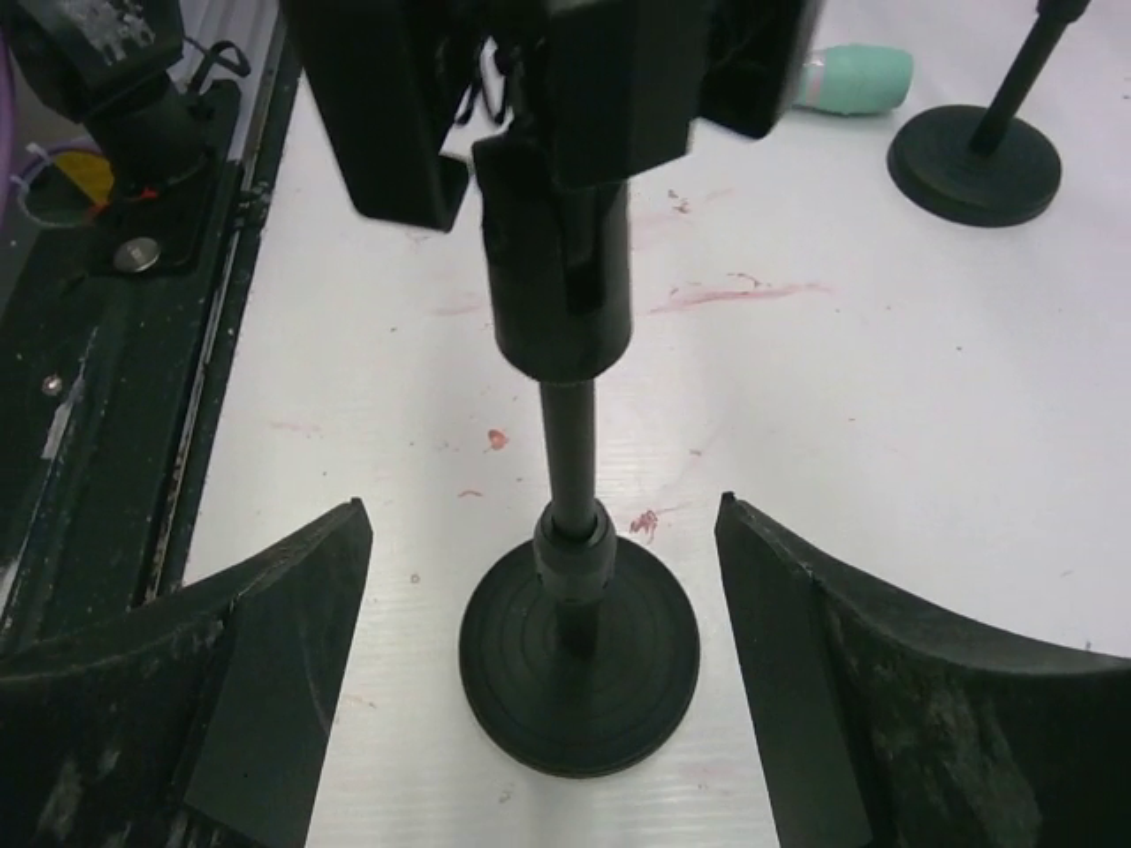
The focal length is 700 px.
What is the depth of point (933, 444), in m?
0.370
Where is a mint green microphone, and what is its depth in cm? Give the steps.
Position in the image: (850, 78)
Edge pixels: (854, 45), (854, 113)
Span in the image = 113 - 45 = 68 px
Real span ≈ 4.5 cm
Depth = focal length · real span / span in the image = 700 · 4.5 / 68 = 46.3 cm
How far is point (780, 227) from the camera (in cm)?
45.4
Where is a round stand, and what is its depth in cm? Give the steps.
Position in the image: (571, 716)
Edge pixels: (460, 663), (698, 654)
Span in the image = √((698 - 460)² + (663 - 654)²) = 238 px
Real span ≈ 10.7 cm
Depth = focal length · real span / span in the image = 700 · 10.7 / 238 = 31.5 cm
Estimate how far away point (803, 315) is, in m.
0.417
